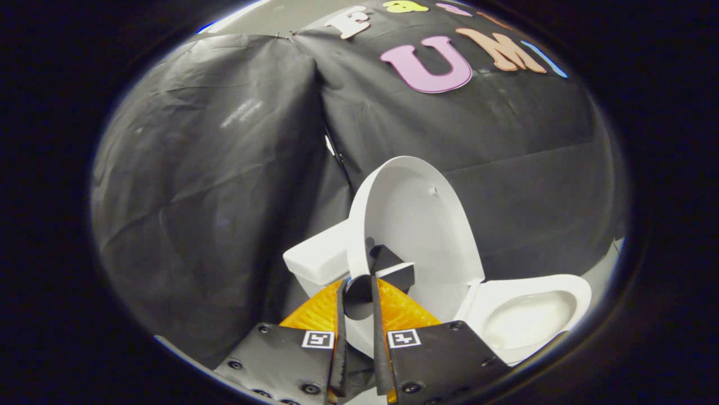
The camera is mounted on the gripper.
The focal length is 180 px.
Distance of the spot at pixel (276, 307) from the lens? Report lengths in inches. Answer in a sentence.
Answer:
I'd estimate 15.4 in.
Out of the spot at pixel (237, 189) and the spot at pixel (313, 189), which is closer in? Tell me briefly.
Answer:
The spot at pixel (237, 189), I think.
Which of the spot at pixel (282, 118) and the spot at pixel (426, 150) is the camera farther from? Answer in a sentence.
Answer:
The spot at pixel (426, 150) sits farther back.
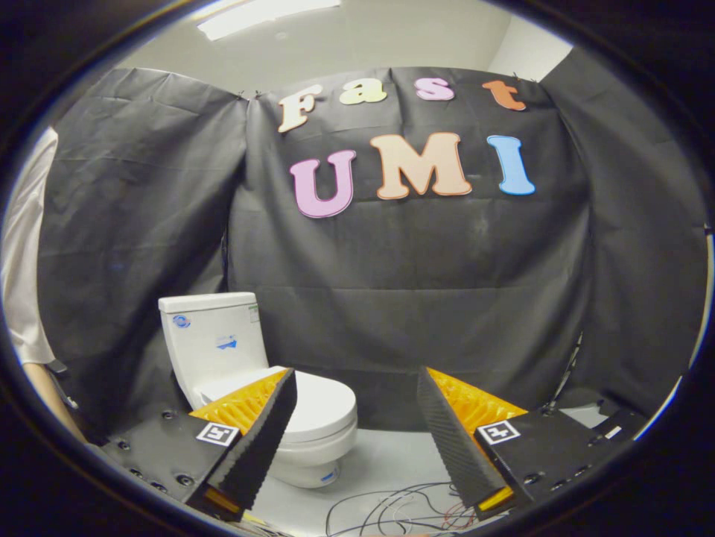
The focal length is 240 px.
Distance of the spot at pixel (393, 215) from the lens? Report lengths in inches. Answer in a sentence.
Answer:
I'd estimate 32.2 in.
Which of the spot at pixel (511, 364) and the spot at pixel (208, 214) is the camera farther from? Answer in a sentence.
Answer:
The spot at pixel (208, 214) sits farther back.
